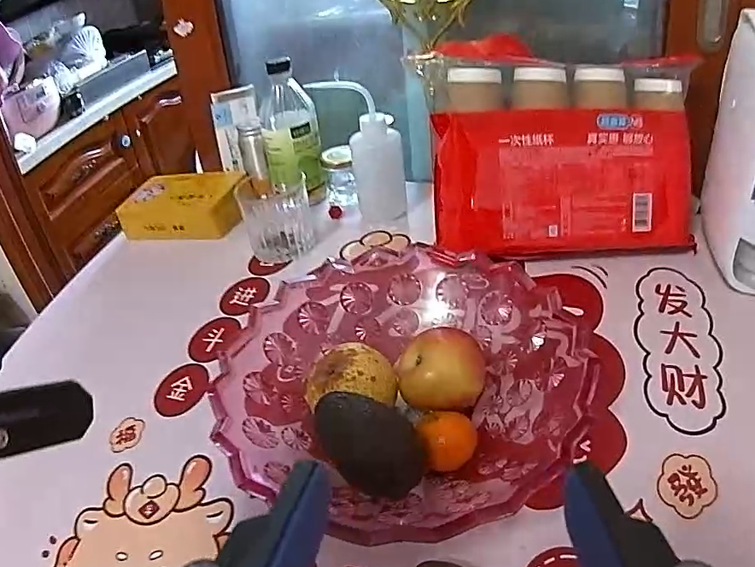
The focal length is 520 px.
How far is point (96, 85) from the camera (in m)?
1.231
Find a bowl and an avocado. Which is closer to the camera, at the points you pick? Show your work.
Bowl: at (530, 416), depth ≈ 37.1 cm
Avocado: at (365, 435), depth ≈ 31.6 cm
Comparison: 31.6 < 37.1
Closer to the camera: avocado
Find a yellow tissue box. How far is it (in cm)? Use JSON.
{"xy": [194, 208], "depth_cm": 60.0}
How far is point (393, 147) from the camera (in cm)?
57.7
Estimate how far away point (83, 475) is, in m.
0.367
